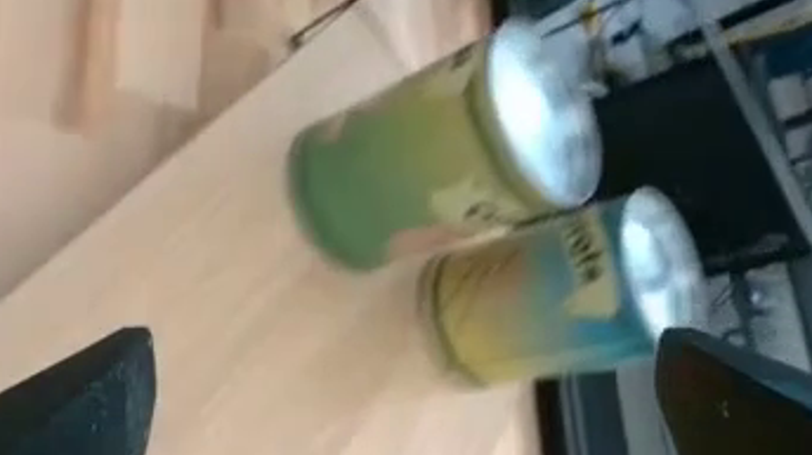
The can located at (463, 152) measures 6 centimeters across.
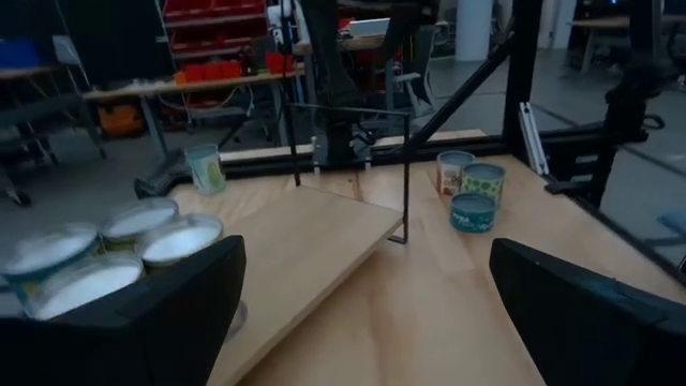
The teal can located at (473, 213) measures 6 centimeters across.
